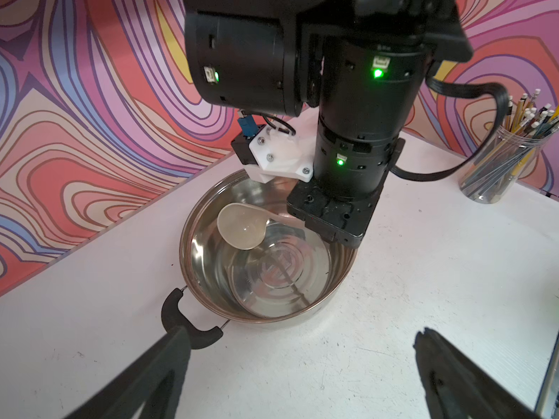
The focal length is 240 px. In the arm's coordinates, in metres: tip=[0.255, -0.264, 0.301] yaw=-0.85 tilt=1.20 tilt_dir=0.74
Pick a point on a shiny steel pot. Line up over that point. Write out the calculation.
Shiny steel pot: at (203, 266)
Going straight down, the gripper lands at: (315, 407)
Error right in the image ≈ -0.158 m
Error up in the image ≈ 0.150 m
Image right, in the arm's axes = (cos(yaw), sin(yaw)) = (cos(-0.85), sin(-0.85)) = (0.660, -0.751)
Image up, in the arm's axes = (-sin(yaw), cos(yaw)) = (0.751, 0.660)
Move = error right · image right + error up · image up = -0.158 · (0.660, -0.751) + 0.150 · (0.751, 0.660) = (0.008, 0.218) m
Target = tip + move = (0.255, -0.264) + (0.008, 0.218) = (0.263, -0.046) m
Length of the move = √(0.008² + 0.218²) = 0.218 m
Lined up before moving (within 0.02 m)? 0.218 ≥ 0.02, so no
